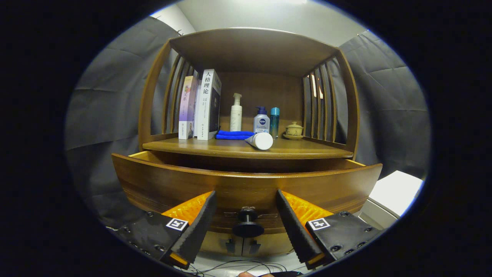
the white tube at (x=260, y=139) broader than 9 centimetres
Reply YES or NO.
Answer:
NO
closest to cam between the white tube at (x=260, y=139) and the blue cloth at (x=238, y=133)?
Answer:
white tube
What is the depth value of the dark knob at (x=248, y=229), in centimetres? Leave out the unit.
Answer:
10.3
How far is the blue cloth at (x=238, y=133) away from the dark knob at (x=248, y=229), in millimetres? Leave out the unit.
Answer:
344
